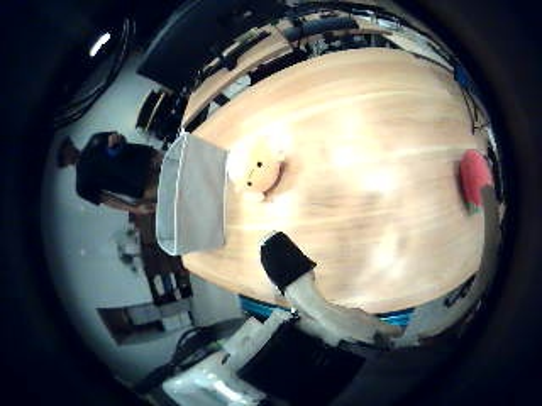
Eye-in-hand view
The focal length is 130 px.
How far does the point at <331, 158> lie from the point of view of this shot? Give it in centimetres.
The camera is 24.7cm from the point at <331, 158>.
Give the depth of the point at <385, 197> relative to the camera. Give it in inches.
It's 7.3in away.
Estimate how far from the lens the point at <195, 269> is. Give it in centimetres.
Somewhere near 48.6cm.
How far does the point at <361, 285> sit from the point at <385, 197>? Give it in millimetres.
Just about 176mm.
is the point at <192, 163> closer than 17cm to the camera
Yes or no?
no
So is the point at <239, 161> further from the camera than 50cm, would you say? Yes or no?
no
